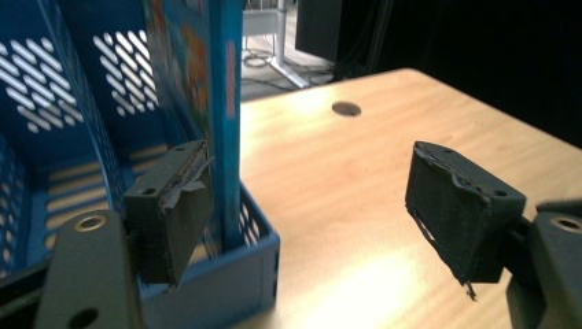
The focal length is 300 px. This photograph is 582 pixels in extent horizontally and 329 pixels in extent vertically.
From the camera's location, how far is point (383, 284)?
0.26m

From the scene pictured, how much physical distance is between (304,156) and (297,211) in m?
0.10

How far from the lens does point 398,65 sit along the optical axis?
1584 mm

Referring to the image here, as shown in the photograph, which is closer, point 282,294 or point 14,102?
point 282,294

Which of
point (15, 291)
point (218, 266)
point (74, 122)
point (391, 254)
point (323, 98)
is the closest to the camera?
point (15, 291)

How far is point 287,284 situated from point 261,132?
0.23 metres

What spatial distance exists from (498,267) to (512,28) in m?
1.34

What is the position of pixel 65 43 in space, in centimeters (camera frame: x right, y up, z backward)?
(-16.8, 9.1, -22.0)

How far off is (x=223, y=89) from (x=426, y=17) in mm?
1535

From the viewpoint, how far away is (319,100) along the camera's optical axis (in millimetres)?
512

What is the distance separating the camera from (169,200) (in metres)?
0.08

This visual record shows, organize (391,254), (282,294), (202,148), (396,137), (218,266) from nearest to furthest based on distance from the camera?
(202,148) → (218,266) → (282,294) → (391,254) → (396,137)

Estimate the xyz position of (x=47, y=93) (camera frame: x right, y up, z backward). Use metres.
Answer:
(-0.246, 0.071, -0.298)

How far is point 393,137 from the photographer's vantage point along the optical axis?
1.429ft

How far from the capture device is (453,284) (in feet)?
0.86

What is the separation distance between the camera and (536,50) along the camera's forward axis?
3.294ft

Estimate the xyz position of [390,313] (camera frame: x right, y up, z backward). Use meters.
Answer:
(0.080, -0.120, -0.238)

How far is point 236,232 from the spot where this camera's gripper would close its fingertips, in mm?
82

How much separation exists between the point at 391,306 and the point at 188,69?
9.15 inches

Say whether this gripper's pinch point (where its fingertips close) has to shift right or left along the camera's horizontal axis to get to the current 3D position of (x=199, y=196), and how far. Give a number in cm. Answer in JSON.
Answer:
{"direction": "left", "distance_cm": 3.8}

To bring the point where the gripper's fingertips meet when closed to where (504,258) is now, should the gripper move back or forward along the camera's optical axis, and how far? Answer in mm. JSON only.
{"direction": "back", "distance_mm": 39}

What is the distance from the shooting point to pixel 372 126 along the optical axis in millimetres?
457

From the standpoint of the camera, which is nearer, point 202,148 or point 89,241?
point 89,241

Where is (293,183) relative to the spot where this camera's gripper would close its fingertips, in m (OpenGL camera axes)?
(-0.007, -0.019, -0.237)

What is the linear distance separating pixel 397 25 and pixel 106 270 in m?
1.64

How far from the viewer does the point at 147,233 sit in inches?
2.89

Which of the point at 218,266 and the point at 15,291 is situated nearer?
the point at 15,291
